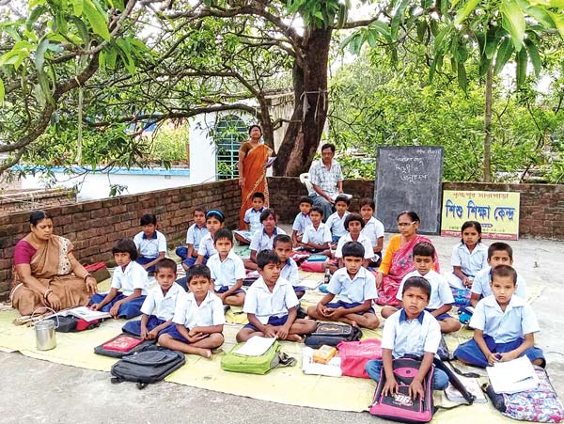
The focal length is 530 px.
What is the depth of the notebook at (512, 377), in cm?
322.7
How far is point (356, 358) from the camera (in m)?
3.633
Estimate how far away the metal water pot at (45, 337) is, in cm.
405.1
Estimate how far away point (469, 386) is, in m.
3.299
